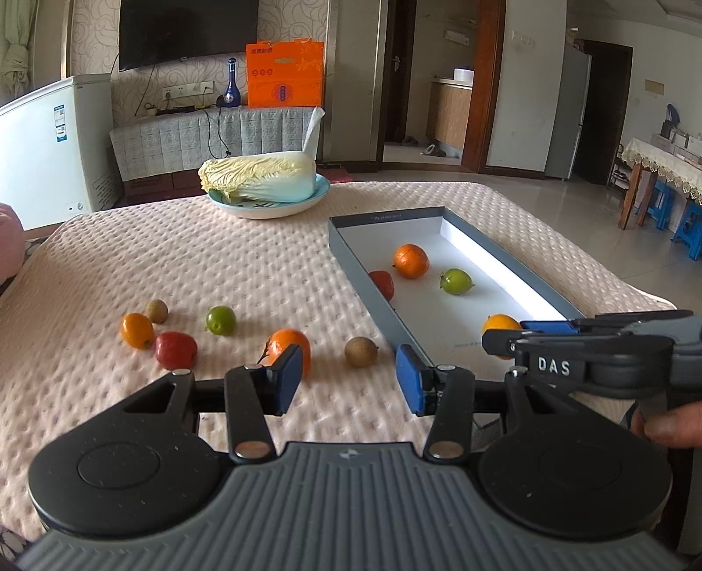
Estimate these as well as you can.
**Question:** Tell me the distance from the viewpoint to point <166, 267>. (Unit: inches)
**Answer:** 14.1 in.

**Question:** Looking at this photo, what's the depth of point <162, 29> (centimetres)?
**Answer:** 131.7 cm.

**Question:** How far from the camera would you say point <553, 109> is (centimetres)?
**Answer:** 239.1 cm.

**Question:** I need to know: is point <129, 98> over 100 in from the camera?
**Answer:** No.

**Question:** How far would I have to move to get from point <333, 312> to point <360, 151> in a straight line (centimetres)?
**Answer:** 211.5 cm.

